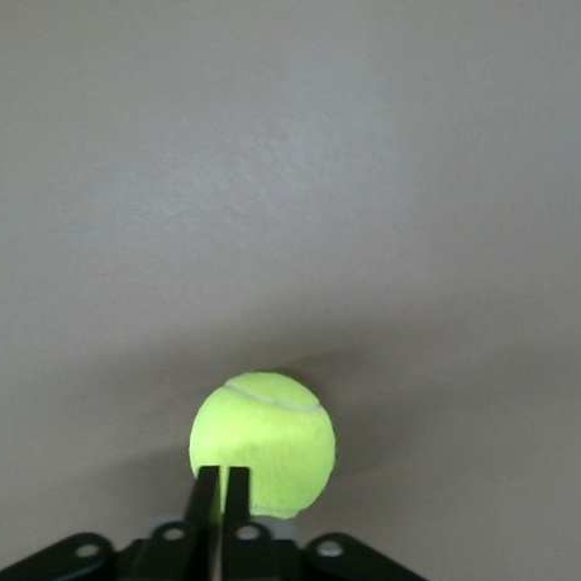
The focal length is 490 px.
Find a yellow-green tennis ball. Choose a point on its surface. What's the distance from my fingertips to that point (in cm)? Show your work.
Where the fingertips would meet: at (223, 494), depth ≈ 16.4 cm
Yellow-green tennis ball: at (260, 423), depth ≈ 19.8 cm
Ahead = object depth - fingertip depth = 19.8 - 16.4 = 3.4 cm
Right of the fingertips ≈ 1.3 cm
Down from the fingertips ≈ -1.6 cm
Distance = √(ahead² + right² + down²) = √(3.4² + 1.3² + (-1.6)²) = 4.0 cm
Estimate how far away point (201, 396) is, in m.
0.244
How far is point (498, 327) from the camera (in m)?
0.241
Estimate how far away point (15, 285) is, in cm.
24.0
